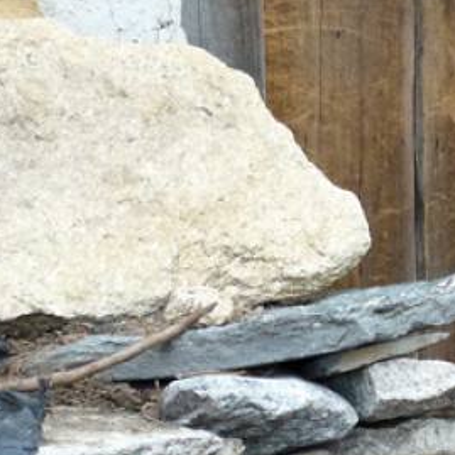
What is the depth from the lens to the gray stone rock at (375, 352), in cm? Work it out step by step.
Edge pixels: (302, 374), (450, 333)
True span across the view ~ 15.5 cm
Span in pixels = sqrt((450 - 302)**2 + (374 - 333)**2) = 154 px
Focal length ~ 1850 px
Depth = focal length * true span / span in pixels = 1850 * 15.5 / 154 = 186.2 cm
